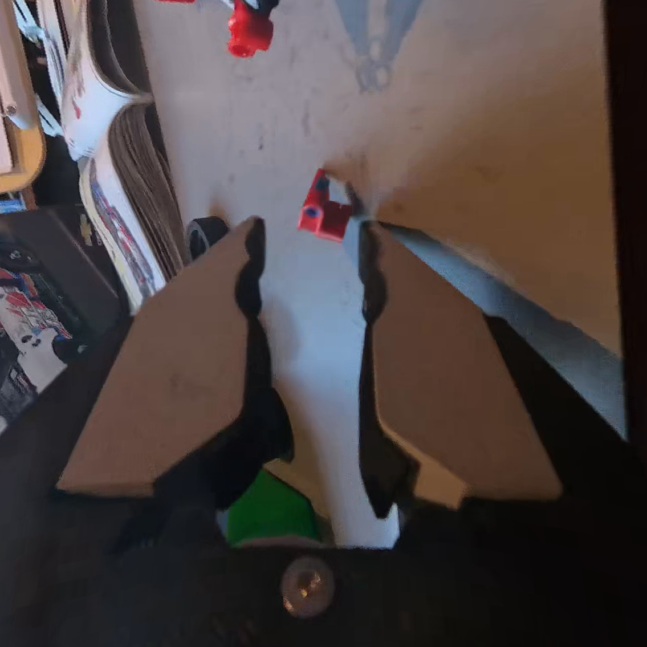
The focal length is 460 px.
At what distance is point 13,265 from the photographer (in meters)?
0.560

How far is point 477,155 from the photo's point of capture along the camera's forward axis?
11.2cm

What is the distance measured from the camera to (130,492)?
6.6cm

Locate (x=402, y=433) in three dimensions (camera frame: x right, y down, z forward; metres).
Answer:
(0.012, 0.016, 0.073)

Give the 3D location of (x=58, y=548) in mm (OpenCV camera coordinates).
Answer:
(-33, 27, 60)

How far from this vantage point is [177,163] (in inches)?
11.72

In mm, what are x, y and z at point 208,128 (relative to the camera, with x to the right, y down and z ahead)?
(-65, -111, 242)

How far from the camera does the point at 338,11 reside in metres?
0.135

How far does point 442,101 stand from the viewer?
0.116 meters

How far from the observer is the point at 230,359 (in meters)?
0.085

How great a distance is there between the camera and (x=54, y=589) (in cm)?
5.6

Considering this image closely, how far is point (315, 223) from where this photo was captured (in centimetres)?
15.3
